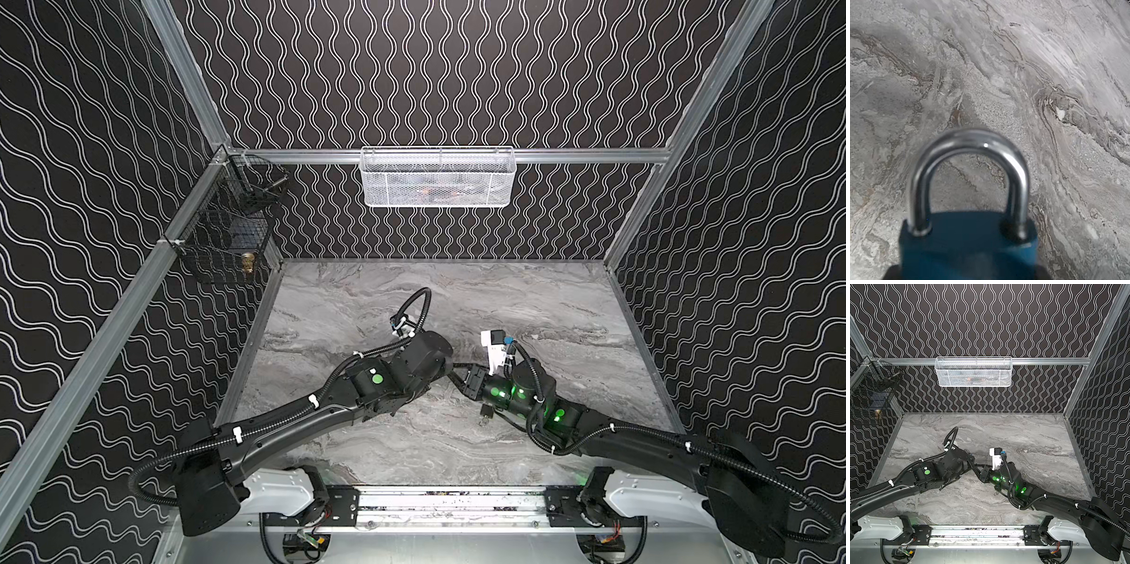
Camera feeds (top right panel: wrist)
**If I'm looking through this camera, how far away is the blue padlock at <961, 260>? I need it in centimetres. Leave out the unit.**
8.1

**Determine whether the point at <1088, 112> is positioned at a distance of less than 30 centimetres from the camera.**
No.

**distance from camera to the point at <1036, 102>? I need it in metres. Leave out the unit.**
0.440

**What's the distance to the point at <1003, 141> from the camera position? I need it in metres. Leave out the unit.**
0.081

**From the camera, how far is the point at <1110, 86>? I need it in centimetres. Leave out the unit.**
57.9

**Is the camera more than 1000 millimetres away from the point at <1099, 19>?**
No.

